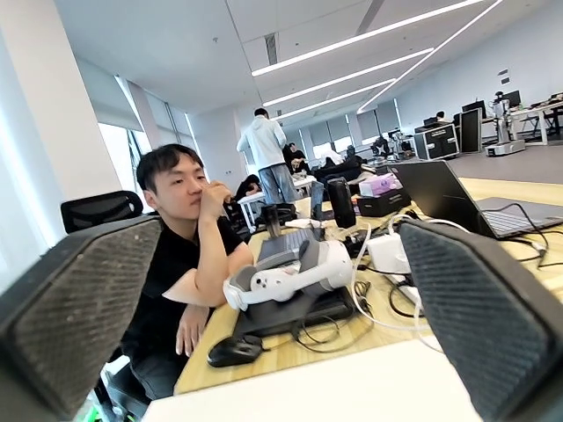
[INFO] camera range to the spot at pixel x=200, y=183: 78.1 cm
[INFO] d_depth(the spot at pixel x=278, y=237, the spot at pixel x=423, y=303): 122.6 cm
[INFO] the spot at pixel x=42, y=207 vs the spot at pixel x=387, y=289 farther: the spot at pixel x=42, y=207
